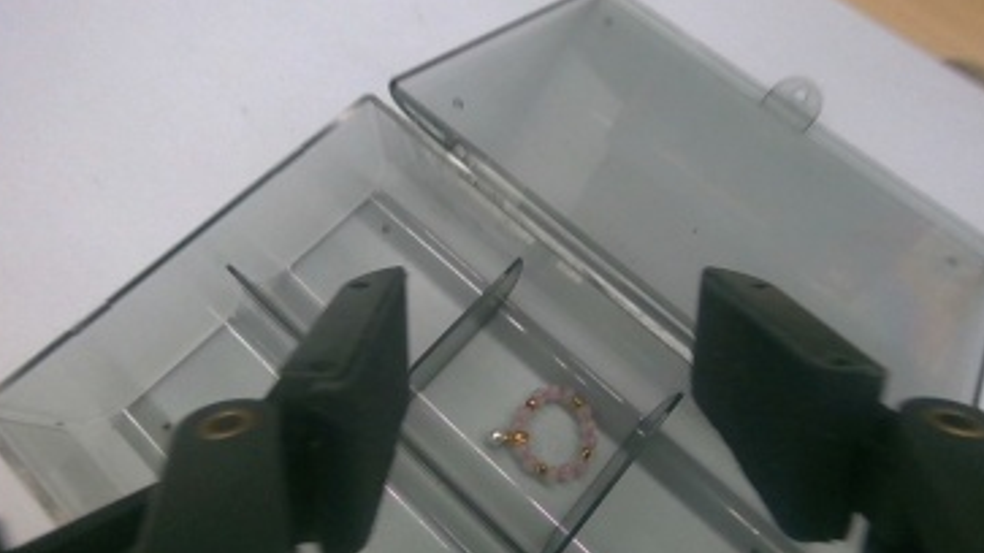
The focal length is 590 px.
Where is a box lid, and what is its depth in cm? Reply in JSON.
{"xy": [660, 164], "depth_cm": 21.7}
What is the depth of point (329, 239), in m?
0.199
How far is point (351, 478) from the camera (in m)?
0.069
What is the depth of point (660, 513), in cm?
17.1
